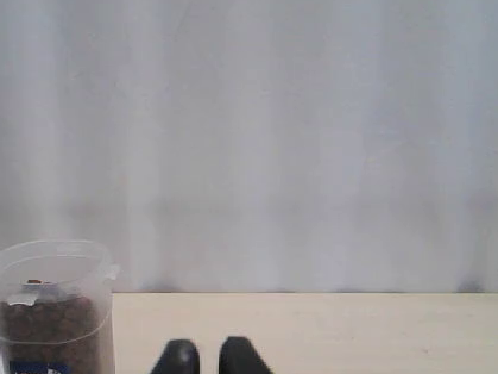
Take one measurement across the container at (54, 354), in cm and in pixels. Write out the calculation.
Actual span ≈ 7.0 cm
Opposite edges: (4, 368), (112, 344)
Apparent span = sqrt((112 - 4)^2 + (368 - 344)^2) = 111 px
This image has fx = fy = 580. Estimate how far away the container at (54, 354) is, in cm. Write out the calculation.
Distance = focal length * actual span / apparent span = 580 * 7.0 / 111 = 36.6 cm
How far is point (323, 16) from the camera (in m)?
0.605
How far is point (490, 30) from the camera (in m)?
0.603
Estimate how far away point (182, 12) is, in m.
0.611
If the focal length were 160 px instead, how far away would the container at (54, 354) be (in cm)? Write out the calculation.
Distance = focal length * actual span / apparent span = 160 * 7.0 / 111 = 10.1 cm
